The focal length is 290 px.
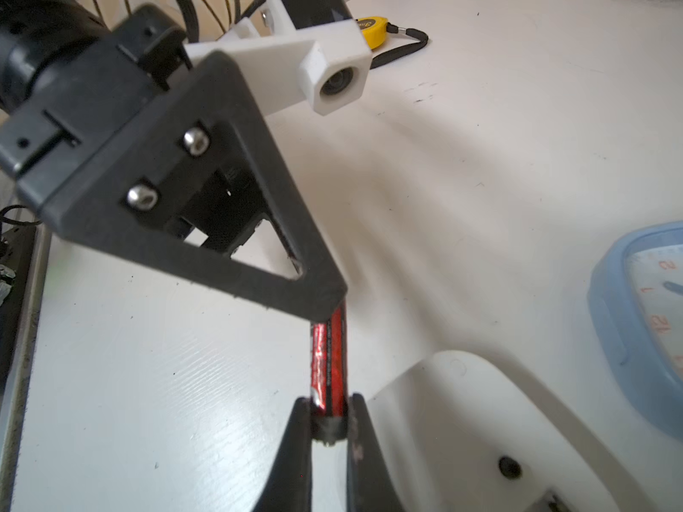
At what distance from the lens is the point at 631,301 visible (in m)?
0.14

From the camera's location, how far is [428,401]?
0.424 feet

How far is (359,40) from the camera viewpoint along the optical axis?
0.365 feet

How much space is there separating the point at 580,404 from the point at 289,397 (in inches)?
5.97

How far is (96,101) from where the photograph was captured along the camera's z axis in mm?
72

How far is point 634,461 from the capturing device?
0.14m

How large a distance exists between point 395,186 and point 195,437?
0.734 ft

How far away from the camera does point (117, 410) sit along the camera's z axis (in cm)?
19.4

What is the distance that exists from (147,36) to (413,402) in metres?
0.16

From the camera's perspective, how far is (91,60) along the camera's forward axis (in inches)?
2.91

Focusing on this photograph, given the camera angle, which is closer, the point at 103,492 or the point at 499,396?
the point at 499,396

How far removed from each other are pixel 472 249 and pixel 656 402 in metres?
0.10

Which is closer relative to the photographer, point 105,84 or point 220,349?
point 105,84

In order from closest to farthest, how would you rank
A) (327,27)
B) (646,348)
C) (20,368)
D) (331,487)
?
1. (327,27)
2. (646,348)
3. (331,487)
4. (20,368)

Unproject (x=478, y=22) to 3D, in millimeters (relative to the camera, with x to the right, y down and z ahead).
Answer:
(170, -272, 364)

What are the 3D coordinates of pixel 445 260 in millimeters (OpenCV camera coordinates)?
(71, 3, 202)

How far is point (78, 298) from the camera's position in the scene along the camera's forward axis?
10.26 inches

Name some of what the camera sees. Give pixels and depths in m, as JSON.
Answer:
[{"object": "battery", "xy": [328, 359], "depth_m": 0.098}]
